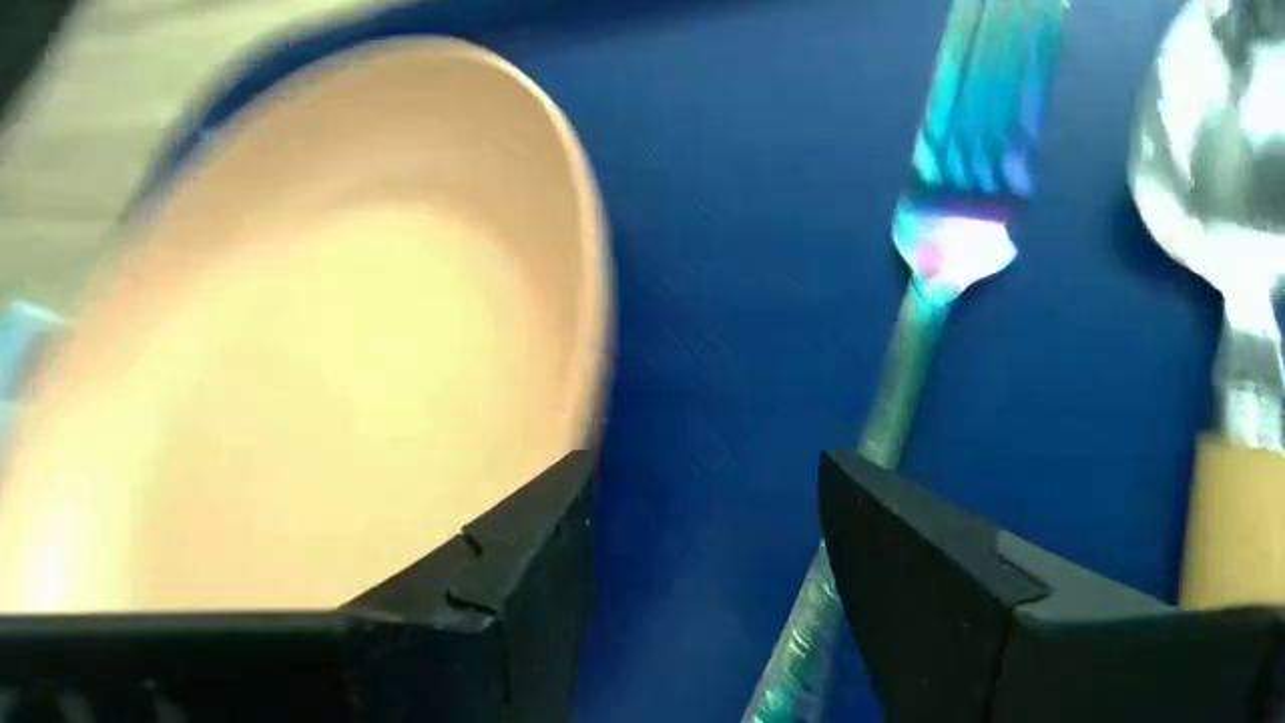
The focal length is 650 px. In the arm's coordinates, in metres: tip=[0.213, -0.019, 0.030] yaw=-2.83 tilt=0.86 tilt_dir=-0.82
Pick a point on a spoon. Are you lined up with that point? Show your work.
Spoon: at (1225, 221)
Where the gripper would land if lowered straight down: (799, 522)
Error right in the image ≈ 0.095 m
Error up in the image ≈ 0.053 m
Image right, in the arm's axes = (cos(yaw), sin(yaw)) = (cos(-2.83), sin(-2.83)) = (-0.952, -0.307)
Image up, in the arm's axes = (-sin(yaw), cos(yaw)) = (0.307, -0.952)
Move = error right × image right + error up × image up = 0.095 × (-0.952, -0.307) + 0.053 × (0.307, -0.952) = (-0.074, -0.080) m
New position = tip + move = (0.213, -0.019) + (-0.074, -0.080) = (0.139, -0.099) m
Length of the move = √((-0.074)² + (-0.080)²) = 0.109 m
Lined up (within 0.02 m)? 0.109 ≥ 0.02, so no
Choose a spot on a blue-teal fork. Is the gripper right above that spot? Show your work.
Blue-teal fork: at (944, 239)
Where the gripper would land if lowered straight down: (799, 522)
Error right in the image ≈ 0.042 m
Error up in the image ≈ 0.066 m
Image right, in the arm's axes = (cos(yaw), sin(yaw)) = (cos(-2.83), sin(-2.83)) = (-0.952, -0.307)
Image up, in the arm's axes = (-sin(yaw), cos(yaw)) = (0.307, -0.952)
Move = error right × image right + error up × image up = 0.042 × (-0.952, -0.307) + 0.066 × (0.307, -0.952) = (-0.020, -0.076) m
New position = tip + move = (0.213, -0.019) + (-0.020, -0.076) = (0.193, -0.095) m
Length of the move = √((-0.020)² + (-0.076)²) = 0.079 m
Lined up (within 0.02 m)? 0.079 ≥ 0.02, so no
